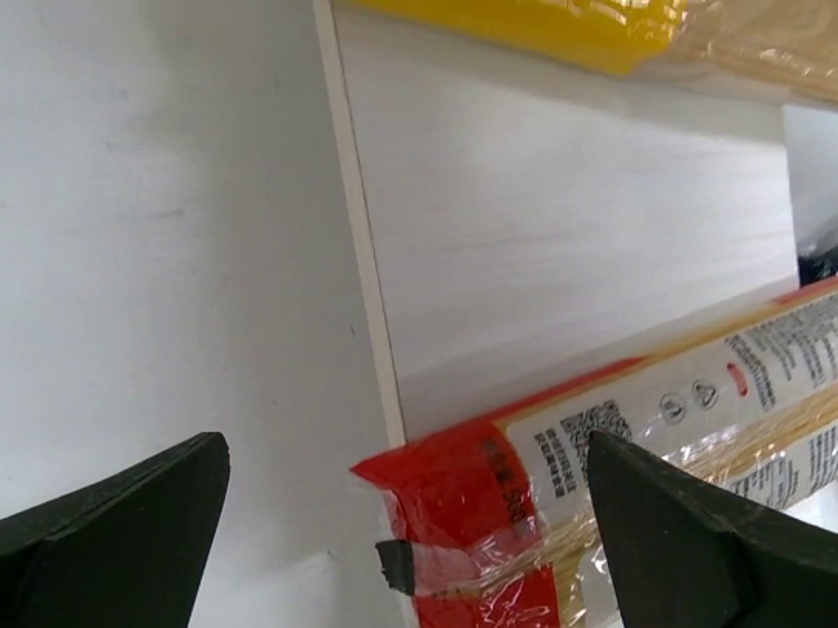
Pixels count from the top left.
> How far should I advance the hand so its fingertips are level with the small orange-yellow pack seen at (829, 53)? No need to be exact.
17 centimeters
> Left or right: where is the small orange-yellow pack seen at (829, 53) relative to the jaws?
right
